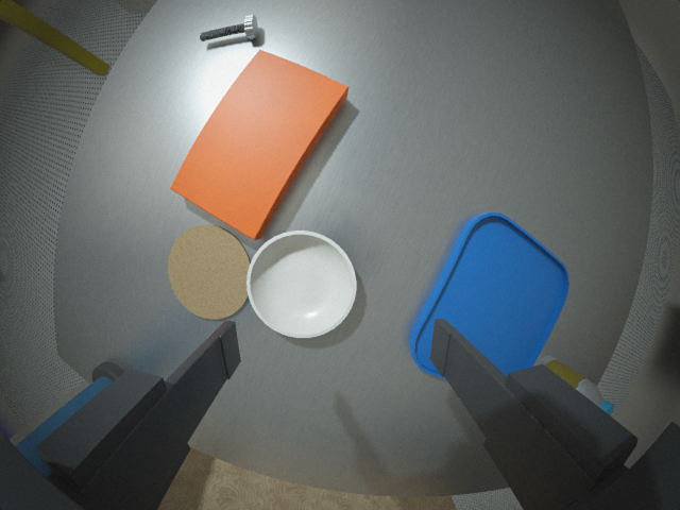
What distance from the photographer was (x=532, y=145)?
9.40 inches

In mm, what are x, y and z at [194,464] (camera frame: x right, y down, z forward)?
(-328, 474, 398)

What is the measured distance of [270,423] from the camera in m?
0.262

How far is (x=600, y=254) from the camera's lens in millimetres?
263

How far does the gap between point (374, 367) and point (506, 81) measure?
14.61 inches

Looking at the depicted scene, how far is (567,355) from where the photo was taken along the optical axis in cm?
27.9

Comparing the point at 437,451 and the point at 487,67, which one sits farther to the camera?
the point at 437,451

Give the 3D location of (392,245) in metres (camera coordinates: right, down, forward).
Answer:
(0.049, -0.008, 0.244)

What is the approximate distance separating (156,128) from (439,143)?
0.301 metres

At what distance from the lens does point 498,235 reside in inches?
9.67

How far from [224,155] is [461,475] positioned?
0.552 metres

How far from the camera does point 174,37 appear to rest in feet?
0.656

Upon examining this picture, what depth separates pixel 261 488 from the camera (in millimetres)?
416

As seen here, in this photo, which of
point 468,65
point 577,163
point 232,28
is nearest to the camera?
point 232,28

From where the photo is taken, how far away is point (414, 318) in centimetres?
25.4

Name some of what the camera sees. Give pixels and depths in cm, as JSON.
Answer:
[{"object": "bowl", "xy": [301, 284], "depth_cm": 24.0}, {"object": "box", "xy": [258, 141], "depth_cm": 20.3}, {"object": "bolt", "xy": [248, 28], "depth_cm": 18.6}, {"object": "tray", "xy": [495, 294], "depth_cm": 25.4}, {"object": "coaster", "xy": [209, 271], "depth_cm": 23.4}]

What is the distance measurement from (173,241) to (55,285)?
0.261m

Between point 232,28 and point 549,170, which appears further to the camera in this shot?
point 549,170
